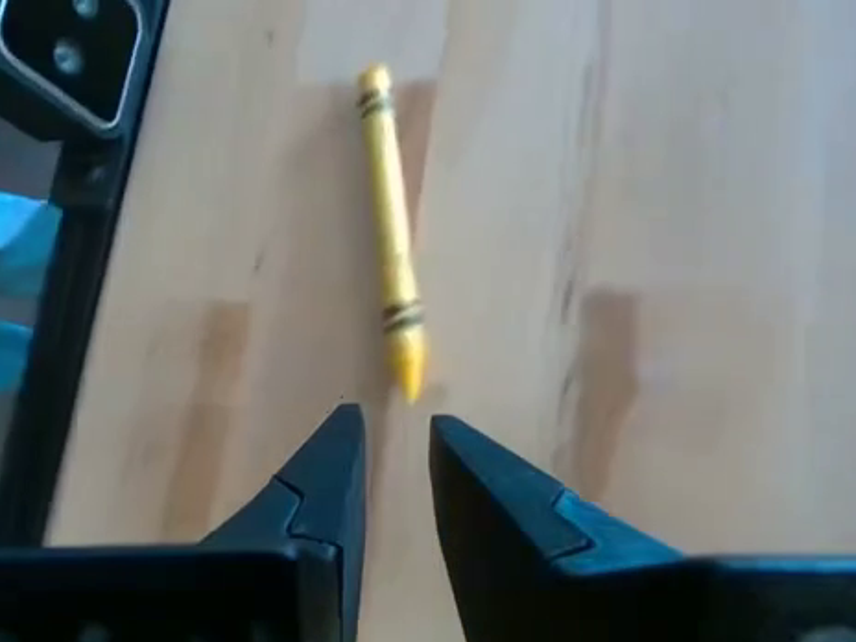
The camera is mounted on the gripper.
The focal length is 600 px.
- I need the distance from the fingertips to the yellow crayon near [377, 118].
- Around 9.7cm, I'd say.
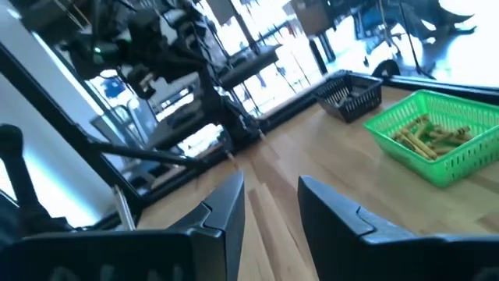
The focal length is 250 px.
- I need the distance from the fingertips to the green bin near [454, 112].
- Around 37.2cm, I'd say.
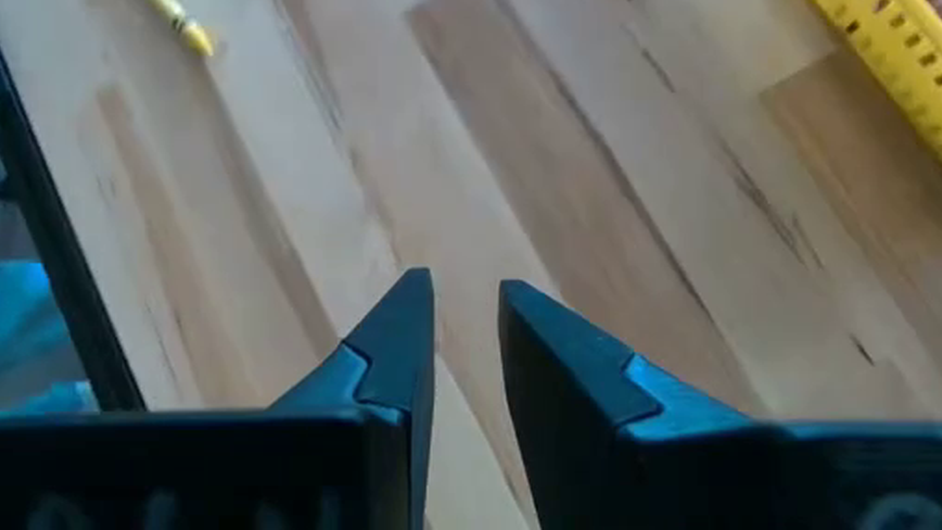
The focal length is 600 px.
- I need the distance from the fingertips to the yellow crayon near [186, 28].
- Around 22.0cm, I'd say.
